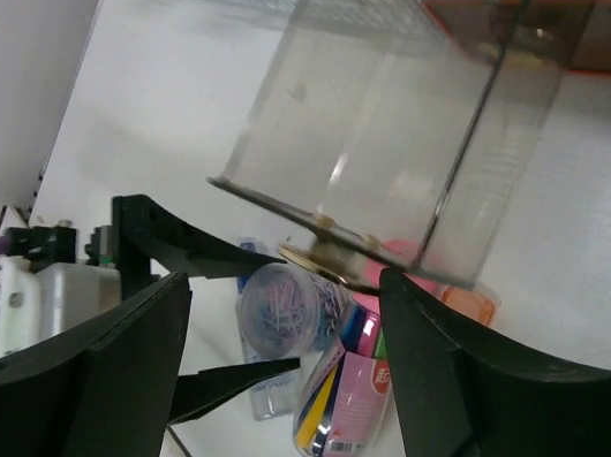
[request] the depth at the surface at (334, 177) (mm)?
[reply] 332
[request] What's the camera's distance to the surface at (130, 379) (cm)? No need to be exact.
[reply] 10
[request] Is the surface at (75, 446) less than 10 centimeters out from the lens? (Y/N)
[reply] Y
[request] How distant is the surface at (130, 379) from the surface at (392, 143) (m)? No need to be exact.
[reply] 0.25
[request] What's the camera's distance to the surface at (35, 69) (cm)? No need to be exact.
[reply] 75
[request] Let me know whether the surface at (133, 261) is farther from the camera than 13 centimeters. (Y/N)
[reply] Y
